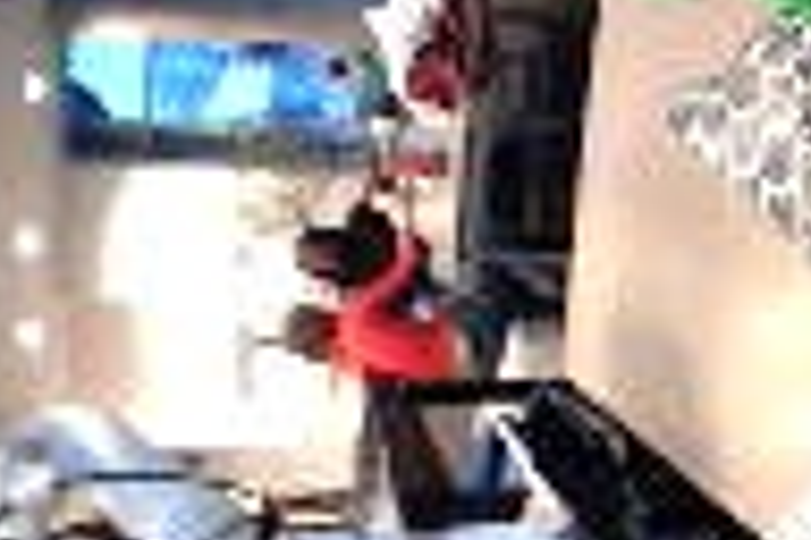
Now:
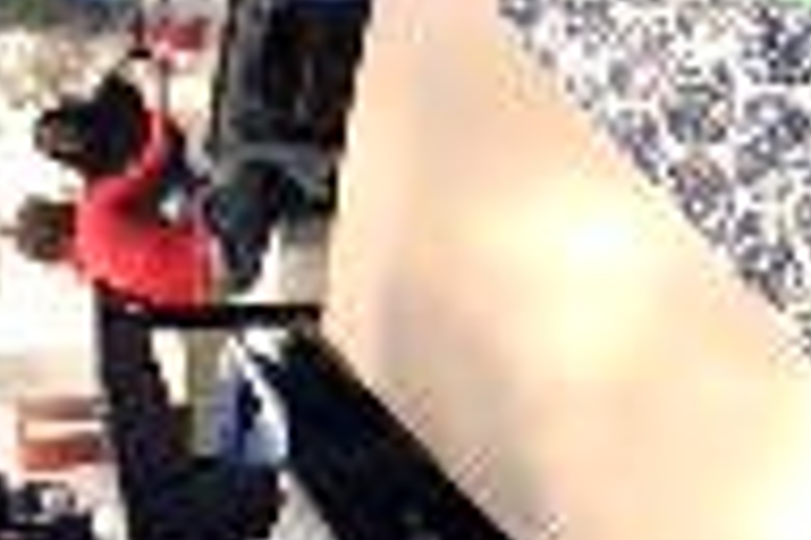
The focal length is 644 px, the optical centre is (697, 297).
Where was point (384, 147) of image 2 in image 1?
[603, 226]
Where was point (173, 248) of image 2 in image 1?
[428, 341]
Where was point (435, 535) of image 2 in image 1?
[649, 505]
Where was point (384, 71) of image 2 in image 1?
[595, 184]
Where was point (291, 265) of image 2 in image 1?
[530, 351]
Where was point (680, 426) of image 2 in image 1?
[796, 366]
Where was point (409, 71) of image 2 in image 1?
[616, 170]
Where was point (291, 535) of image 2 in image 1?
[535, 517]
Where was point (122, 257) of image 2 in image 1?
[388, 347]
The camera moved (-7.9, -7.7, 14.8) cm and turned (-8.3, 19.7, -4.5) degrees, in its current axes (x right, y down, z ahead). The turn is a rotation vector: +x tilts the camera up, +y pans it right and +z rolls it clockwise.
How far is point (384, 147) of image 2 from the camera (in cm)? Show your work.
Match in image 1: (603, 226)
Lens distortion: too large to triangulate
Estimated depth ≈ 50.2 cm
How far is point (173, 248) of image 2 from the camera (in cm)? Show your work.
Match in image 1: (428, 341)
Lens distortion: too large to triangulate
Estimated depth ≈ 152.0 cm
